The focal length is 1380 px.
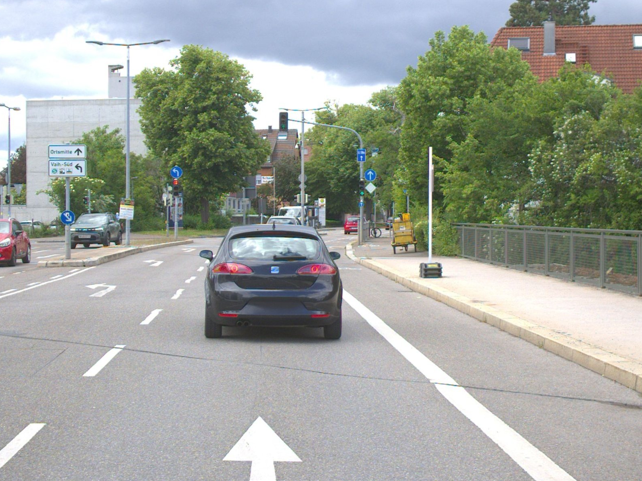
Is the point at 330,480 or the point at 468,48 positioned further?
the point at 468,48

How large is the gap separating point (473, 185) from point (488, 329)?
25513 millimetres

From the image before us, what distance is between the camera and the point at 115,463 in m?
8.51

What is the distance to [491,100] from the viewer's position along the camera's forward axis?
141ft

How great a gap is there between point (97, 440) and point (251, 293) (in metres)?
6.91

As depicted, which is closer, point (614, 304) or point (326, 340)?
point (326, 340)

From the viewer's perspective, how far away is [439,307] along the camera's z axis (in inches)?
931

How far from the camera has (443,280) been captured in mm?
29782

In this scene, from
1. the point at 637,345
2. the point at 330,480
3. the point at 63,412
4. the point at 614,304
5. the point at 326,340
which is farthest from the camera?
the point at 614,304

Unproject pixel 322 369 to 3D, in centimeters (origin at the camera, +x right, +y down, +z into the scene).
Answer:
(1, 130, 1404)

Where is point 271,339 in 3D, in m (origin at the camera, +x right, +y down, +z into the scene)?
(-0.61, 1.22, 17.11)

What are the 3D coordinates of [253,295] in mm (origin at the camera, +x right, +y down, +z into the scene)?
(-798, 647, 16251)

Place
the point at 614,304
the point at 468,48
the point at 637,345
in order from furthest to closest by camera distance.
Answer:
the point at 468,48
the point at 614,304
the point at 637,345

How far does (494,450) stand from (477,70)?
40025mm

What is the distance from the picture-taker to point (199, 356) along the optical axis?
49.3 ft

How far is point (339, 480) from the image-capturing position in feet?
26.7

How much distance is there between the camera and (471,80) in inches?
1909

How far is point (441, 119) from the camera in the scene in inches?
1926

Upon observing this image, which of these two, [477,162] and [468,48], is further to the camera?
[468,48]

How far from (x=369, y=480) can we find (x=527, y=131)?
35062 mm

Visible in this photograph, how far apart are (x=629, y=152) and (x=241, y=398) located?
30016 millimetres

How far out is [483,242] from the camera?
41792mm

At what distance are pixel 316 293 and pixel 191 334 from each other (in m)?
2.15
